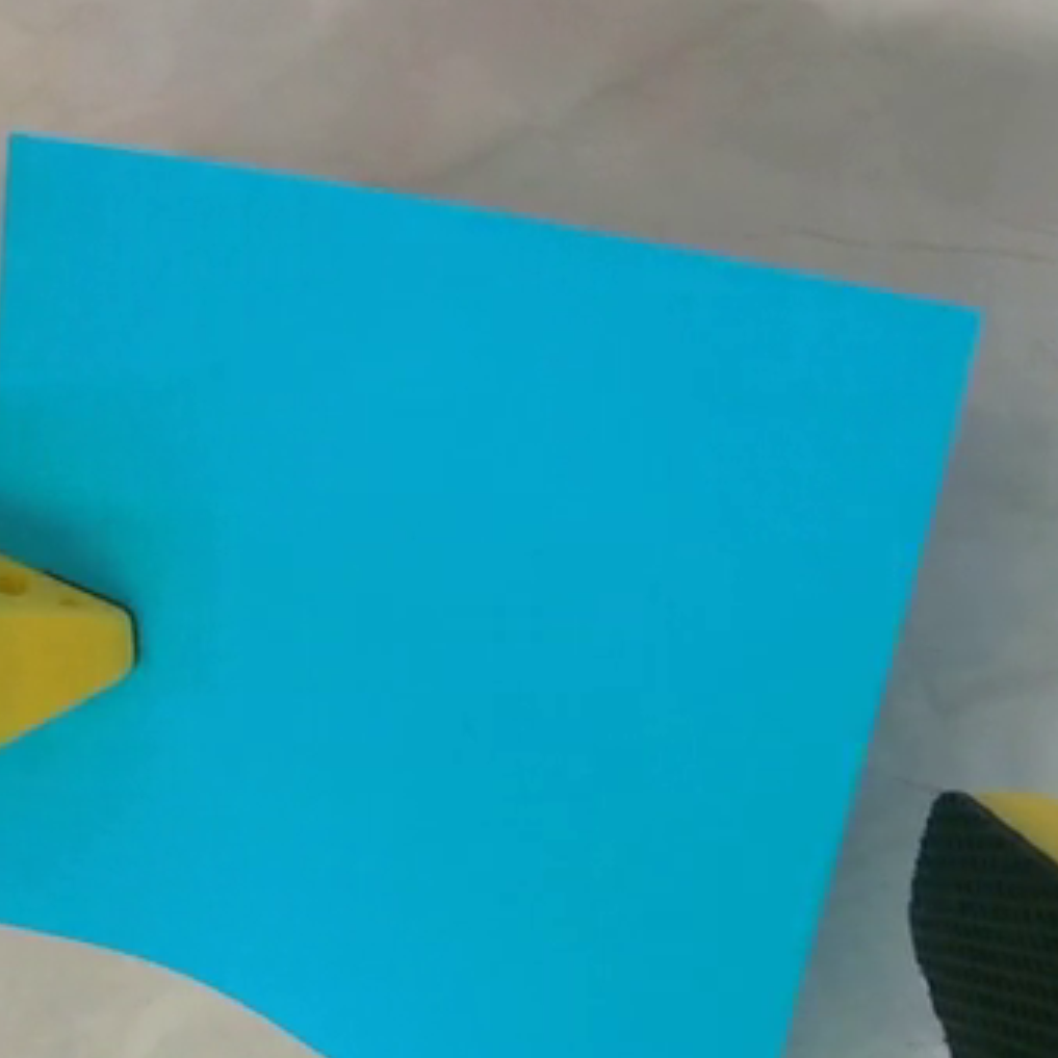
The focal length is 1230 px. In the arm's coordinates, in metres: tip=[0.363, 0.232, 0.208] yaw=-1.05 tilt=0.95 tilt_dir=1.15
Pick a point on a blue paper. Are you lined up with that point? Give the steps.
Blue paper: at (507, 532)
Going straight down, the gripper lands at: (1036, 772)
Offset right in the image ≈ -0.066 m
Offset up in the image ≈ 0.045 m
Image right, in the arm's axes = (cos(yaw), sin(yaw)) = (cos(-1.05), sin(-1.05)) = (0.498, -0.867)
Image up, in the arm's axes = (-sin(yaw), cos(yaw)) = (0.867, 0.498)
Move = offset right * image right + offset up * image up = -0.066 * (0.498, -0.867) + 0.045 * (0.867, 0.498) = (0.006, 0.080) m
Target = tip + move = (0.363, 0.232) + (0.006, 0.080) = (0.369, 0.312) m
Length of the move = sqrt(0.006^2 + 0.080^2) = 0.080 m
Lined up (within 0.02 m)? 0.080 >= 0.02, so no
